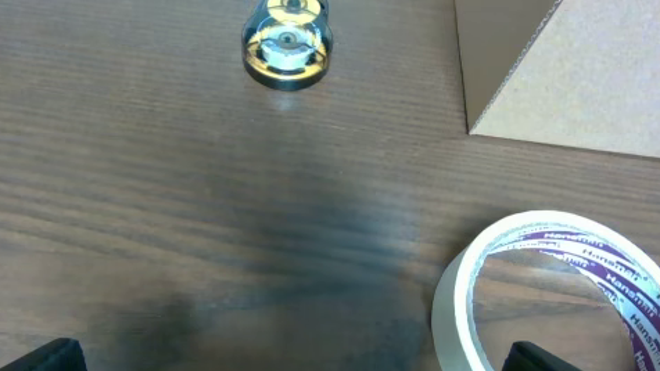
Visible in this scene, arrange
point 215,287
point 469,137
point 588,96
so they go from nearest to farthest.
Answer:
point 215,287 < point 588,96 < point 469,137

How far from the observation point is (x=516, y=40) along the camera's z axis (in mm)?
194

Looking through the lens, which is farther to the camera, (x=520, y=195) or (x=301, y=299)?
(x=520, y=195)

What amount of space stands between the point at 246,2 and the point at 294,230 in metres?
0.14

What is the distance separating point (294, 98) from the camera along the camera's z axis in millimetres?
229

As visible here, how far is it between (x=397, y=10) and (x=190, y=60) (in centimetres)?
12.5

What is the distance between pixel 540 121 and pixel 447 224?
0.07 meters

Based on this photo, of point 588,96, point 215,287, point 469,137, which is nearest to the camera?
point 215,287

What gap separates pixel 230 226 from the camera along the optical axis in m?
0.19

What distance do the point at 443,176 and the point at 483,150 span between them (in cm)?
2.8

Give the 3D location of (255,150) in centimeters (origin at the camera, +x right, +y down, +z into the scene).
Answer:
(-3.5, -1.7, 21.1)

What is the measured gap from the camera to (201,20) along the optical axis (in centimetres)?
24.8

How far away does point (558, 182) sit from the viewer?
226 mm

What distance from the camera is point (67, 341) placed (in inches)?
3.33

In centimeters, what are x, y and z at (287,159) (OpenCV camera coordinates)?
(-2.0, -1.2, 21.1)

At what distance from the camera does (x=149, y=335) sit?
0.16 m

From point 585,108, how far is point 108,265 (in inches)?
8.56

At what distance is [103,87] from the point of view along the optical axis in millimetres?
216

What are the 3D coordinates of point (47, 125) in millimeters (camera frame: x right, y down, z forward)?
(-133, -29, 202)

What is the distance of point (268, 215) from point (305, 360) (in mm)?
63

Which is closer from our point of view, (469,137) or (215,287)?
(215,287)

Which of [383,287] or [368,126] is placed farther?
[368,126]

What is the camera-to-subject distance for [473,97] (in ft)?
0.77
